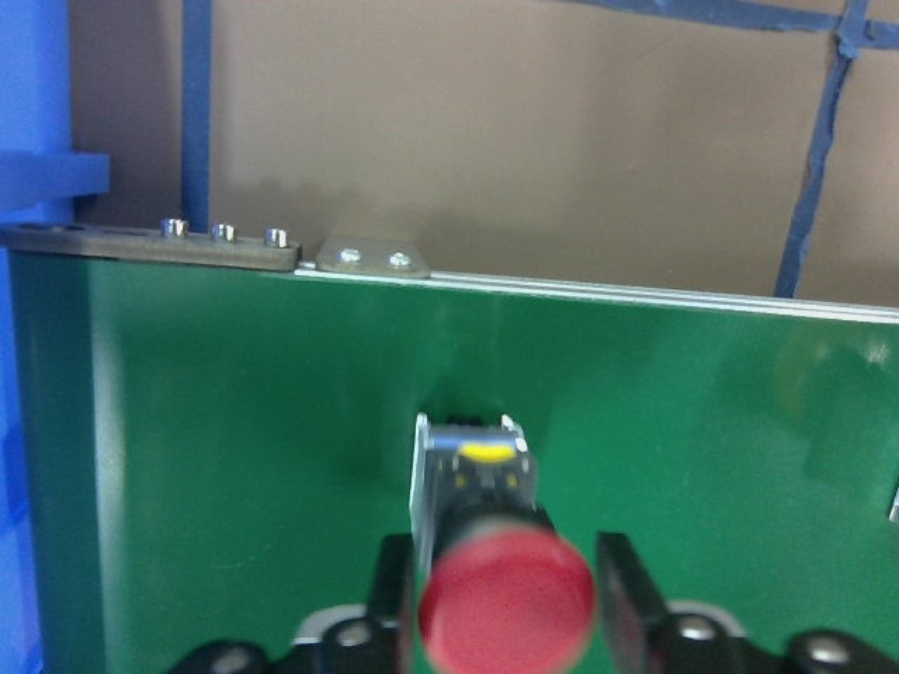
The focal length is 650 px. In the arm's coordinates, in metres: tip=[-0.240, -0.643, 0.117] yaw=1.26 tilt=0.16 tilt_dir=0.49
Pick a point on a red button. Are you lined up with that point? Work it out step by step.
Red button: pixel (510, 597)
Spot straight below the gripper: (503, 573)
Error right in the image ≈ -0.001 m
Error up in the image ≈ 0.004 m
Image right, in the arm's axes = (cos(yaw), sin(yaw)) = (cos(1.26), sin(1.26)) = (0.306, 0.952)
Image up, in the arm's axes = (-sin(yaw), cos(yaw)) = (-0.952, 0.306)
Move = error right × image right + error up × image up = -0.001 × (0.306, 0.952) + 0.004 × (-0.952, 0.306) = (-0.004, 0.000) m
New position = tip + move = (-0.240, -0.643) + (-0.004, 0.000) = (-0.244, -0.643) m
Length of the move = √((-0.004)² + 0.000²) = 0.004 m
Lined up (within 0.02 m)? 0.004 < 0.02, so yes
